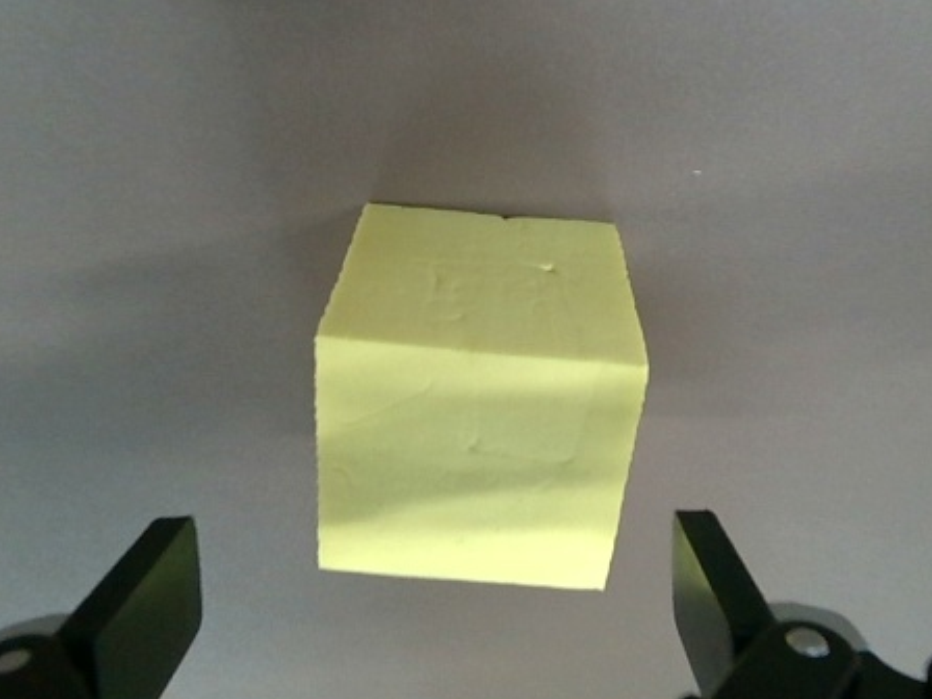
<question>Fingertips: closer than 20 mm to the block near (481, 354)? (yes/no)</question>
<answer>No</answer>
